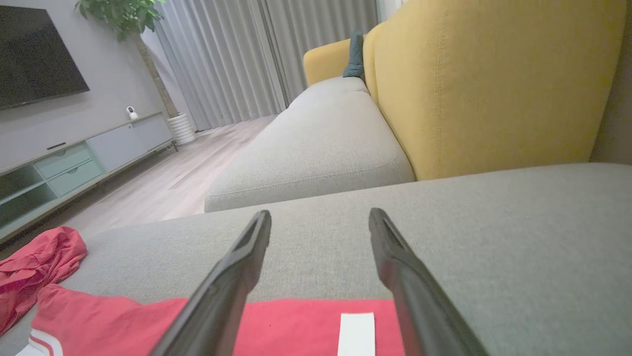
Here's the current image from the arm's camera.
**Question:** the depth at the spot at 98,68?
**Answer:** approx. 248.1 centimeters

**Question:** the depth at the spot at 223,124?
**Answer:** approx. 387.9 centimeters

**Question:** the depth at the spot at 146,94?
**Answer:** approx. 304.8 centimeters

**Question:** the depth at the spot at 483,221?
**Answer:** approx. 26.7 centimeters

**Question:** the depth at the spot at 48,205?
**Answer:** approx. 167.9 centimeters

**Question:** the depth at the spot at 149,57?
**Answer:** approx. 290.9 centimeters

